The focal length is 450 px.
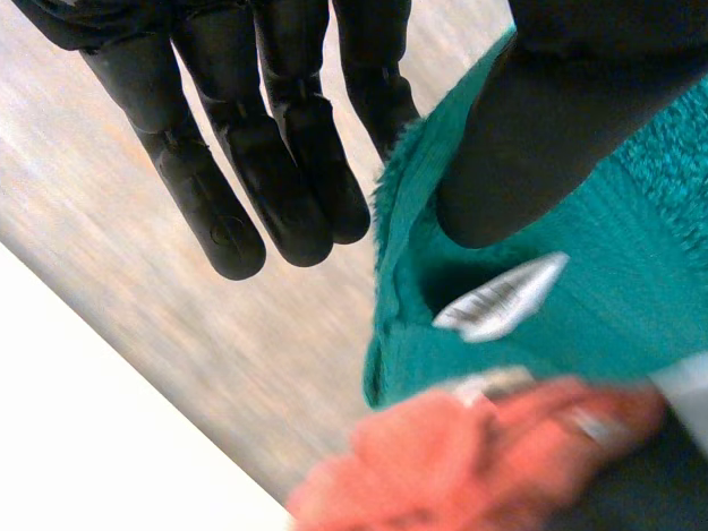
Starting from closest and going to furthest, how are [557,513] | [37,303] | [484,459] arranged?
1. [557,513]
2. [484,459]
3. [37,303]

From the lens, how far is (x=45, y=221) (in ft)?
2.04

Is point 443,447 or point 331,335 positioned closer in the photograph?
point 443,447

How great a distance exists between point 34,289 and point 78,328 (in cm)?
8.2

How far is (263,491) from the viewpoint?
645mm

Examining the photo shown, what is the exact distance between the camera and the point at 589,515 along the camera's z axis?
257mm

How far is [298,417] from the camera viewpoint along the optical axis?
26.03 inches

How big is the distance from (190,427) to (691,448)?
0.58 m

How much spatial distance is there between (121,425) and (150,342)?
0.12m

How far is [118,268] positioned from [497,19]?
0.67 m

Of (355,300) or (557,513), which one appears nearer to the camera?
(557,513)

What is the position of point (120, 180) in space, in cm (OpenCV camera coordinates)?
(-33.1, -12.1, 63.0)

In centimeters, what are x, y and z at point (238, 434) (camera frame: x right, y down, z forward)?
(-17.1, 25.0, 65.4)

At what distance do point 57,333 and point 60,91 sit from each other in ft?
1.11

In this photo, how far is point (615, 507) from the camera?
10.29 inches

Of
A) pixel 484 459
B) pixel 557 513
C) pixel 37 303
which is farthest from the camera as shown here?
pixel 37 303

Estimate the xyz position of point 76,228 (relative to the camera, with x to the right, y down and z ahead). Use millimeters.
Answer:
(-393, -53, 626)

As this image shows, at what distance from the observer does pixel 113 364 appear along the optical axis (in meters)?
0.62

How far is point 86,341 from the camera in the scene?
62.0cm

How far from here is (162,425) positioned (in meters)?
0.61

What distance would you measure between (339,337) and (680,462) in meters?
0.44

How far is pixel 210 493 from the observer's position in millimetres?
601

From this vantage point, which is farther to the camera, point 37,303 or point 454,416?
point 37,303
